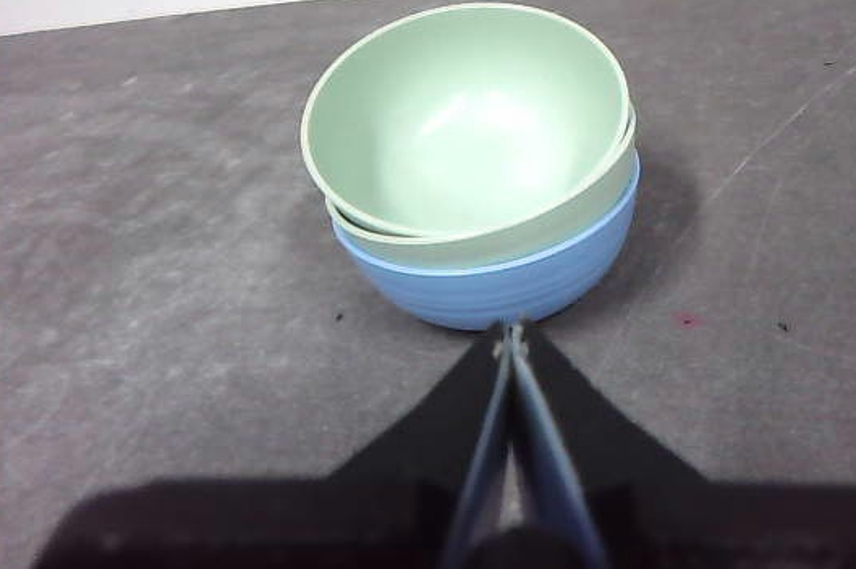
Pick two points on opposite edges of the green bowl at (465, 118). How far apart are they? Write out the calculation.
Actual size ≈ 13.0 cm
Opposite edges: (303, 155), (625, 83)
Size in pixels = sqrt((625 - 303)^2 + (155 - 83)^2) = 330 px
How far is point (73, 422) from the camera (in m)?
0.31
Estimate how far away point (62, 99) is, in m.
0.67
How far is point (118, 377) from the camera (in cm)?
33.3
